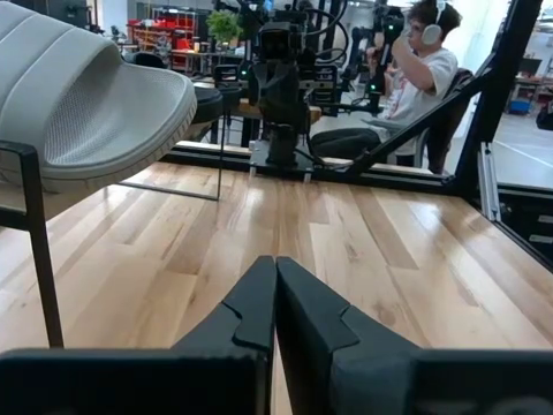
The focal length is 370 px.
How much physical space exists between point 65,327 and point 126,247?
0.141 meters

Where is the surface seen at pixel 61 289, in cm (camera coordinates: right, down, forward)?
(-21.5, 8.2, 35.3)

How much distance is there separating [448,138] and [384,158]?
0.151 m

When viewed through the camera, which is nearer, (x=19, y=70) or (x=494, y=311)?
(x=19, y=70)

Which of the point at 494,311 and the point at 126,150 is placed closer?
the point at 126,150

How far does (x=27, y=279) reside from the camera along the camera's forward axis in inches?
14.17

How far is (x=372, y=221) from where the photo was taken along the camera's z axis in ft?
1.973

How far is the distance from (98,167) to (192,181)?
1.536ft

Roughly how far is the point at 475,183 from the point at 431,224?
0.188 metres

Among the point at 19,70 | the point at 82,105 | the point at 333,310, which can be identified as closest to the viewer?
the point at 333,310

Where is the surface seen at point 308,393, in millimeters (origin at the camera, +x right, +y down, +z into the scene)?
(6, 36, 73)

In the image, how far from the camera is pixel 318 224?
56.7cm

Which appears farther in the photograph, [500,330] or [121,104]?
[500,330]

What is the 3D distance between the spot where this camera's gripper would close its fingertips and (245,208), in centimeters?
48.6

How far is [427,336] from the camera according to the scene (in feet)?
1.213

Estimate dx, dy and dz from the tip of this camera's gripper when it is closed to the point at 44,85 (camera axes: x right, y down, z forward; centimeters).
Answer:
(-12.6, -8.6, 8.0)

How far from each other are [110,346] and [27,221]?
160 millimetres

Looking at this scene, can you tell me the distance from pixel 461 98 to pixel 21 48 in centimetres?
70.8

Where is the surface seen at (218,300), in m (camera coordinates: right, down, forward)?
(-0.060, 0.094, 0.376)

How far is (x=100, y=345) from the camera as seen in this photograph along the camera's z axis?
301 mm

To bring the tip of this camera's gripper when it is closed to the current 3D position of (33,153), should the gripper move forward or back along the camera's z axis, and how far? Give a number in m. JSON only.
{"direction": "forward", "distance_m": 0.068}

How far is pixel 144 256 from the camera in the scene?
427mm

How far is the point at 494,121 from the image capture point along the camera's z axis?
70.7 cm

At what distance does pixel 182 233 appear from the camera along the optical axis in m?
0.491

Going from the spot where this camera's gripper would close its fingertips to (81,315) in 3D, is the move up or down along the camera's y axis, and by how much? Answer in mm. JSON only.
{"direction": "down", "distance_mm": 79}

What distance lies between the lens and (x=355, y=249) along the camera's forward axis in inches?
20.19

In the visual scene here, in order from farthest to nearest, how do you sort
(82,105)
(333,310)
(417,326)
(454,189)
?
(454,189) → (417,326) → (82,105) → (333,310)
